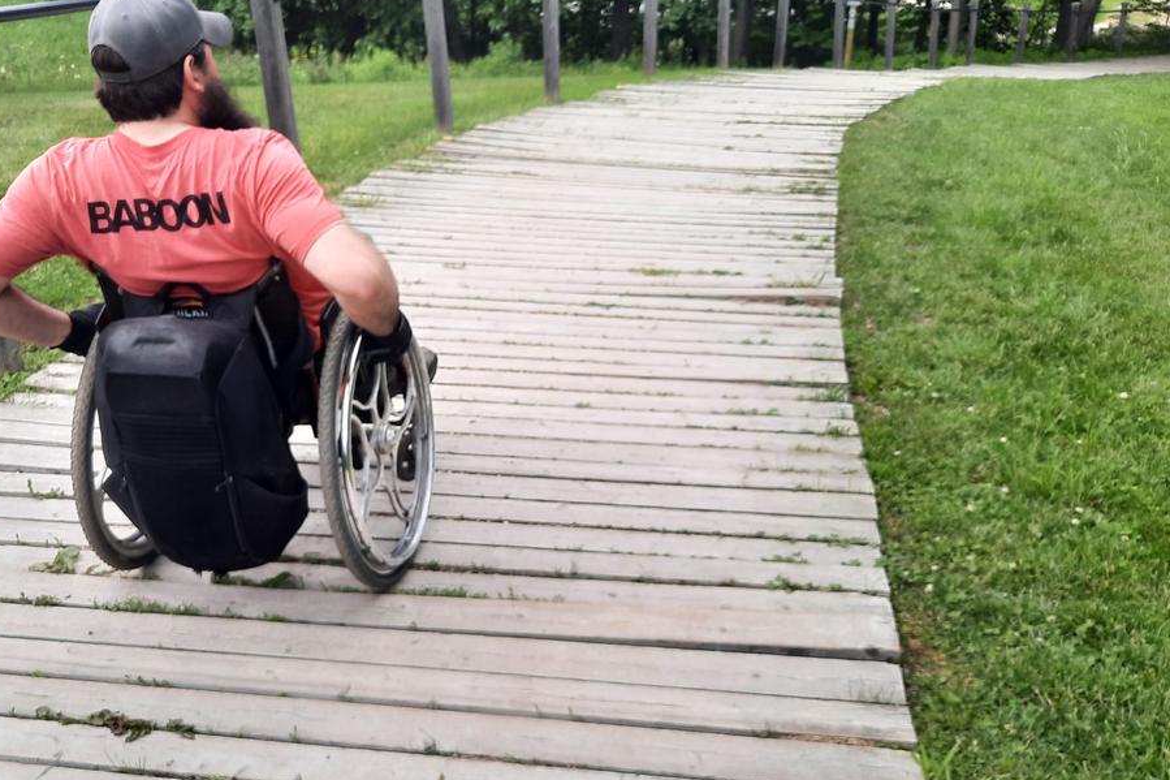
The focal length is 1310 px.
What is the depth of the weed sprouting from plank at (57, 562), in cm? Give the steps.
Edge pixels: (33, 566), (77, 566)
True span ≈ 10.8 cm
Span in pixels = 77 - 33 = 44 px
Distance = focal length * true span / span in pixels = 1310 * 10.8 / 44 = 321.5 cm
